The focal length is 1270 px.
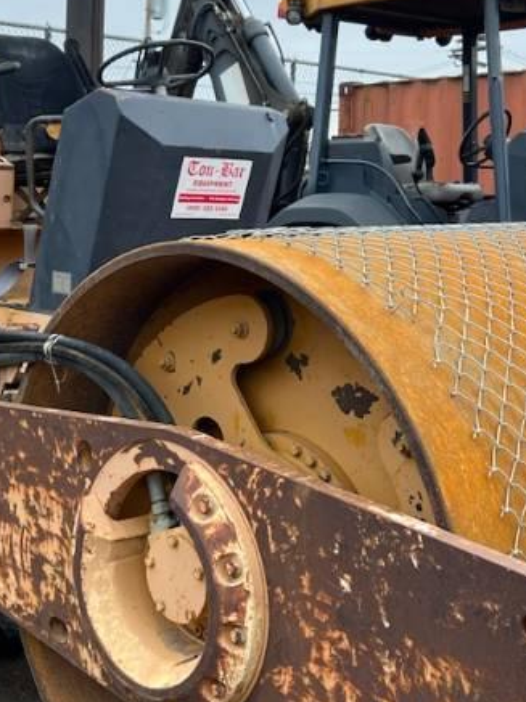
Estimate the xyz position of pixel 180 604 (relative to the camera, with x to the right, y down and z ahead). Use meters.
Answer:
(-0.13, 0.40, 2.00)

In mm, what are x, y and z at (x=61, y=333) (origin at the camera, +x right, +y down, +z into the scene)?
(-388, -34, 2432)

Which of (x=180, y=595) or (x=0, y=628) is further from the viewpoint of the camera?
(x=0, y=628)

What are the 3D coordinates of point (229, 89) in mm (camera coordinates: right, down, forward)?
(-144, -1110, 5347)

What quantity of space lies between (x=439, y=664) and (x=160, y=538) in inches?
22.1

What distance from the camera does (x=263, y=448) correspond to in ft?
7.46

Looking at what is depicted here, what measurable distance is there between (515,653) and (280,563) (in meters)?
0.40

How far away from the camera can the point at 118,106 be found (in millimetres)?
3285

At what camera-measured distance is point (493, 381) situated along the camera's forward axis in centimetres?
193

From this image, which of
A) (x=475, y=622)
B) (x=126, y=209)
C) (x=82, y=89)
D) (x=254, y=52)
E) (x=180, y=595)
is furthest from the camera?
(x=254, y=52)

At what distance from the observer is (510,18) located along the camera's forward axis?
6.15m

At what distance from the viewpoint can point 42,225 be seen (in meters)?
3.61

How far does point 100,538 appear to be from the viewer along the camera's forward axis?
2101 mm

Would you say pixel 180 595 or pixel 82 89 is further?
pixel 82 89

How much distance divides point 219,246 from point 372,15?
4305 millimetres

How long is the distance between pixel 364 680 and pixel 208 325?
0.82 meters

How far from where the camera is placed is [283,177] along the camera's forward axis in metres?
6.04

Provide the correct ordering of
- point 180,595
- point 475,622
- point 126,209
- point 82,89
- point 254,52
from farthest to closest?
1. point 254,52
2. point 82,89
3. point 126,209
4. point 180,595
5. point 475,622

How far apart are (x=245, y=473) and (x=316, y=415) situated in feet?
1.20

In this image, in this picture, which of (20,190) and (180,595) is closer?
(180,595)

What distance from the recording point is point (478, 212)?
599 cm

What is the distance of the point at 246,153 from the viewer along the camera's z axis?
372 centimetres

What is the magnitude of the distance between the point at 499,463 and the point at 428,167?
4499mm
